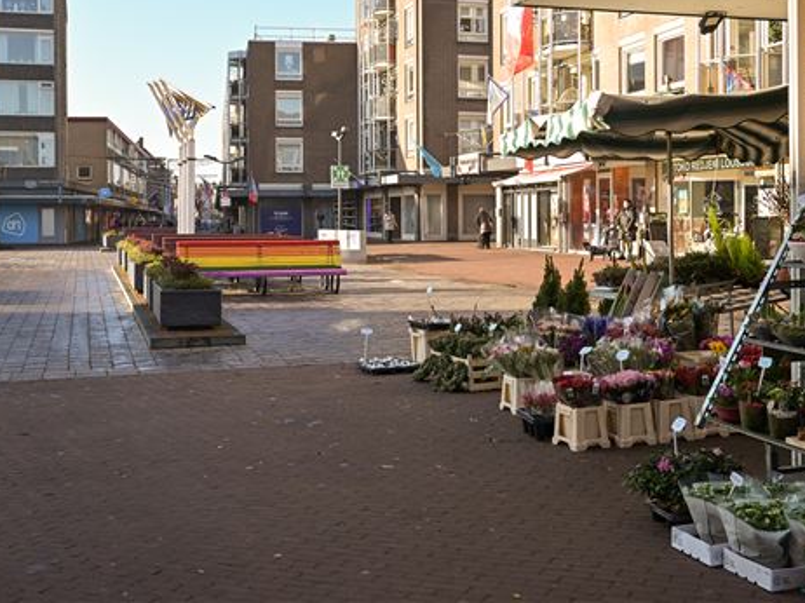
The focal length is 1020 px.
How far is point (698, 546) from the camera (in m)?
4.918
